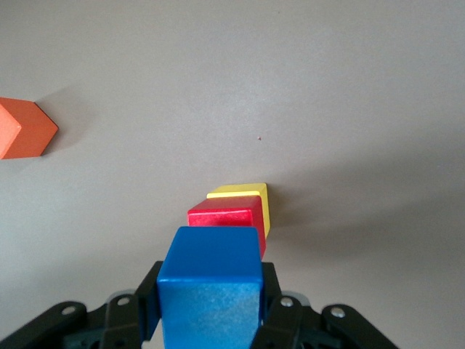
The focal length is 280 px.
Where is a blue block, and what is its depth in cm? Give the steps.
Pixel: (211, 287)
Opposite edges: (158, 287), (261, 287)
Span in the image = 261 − 158 = 103 px
Real span ≈ 4.7 cm
Distance from the camera = focal length × real span / span in the image = 280 × 4.7 / 103 = 12.8 cm
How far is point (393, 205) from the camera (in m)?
0.27
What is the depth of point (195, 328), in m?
0.13
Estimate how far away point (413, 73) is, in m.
0.25
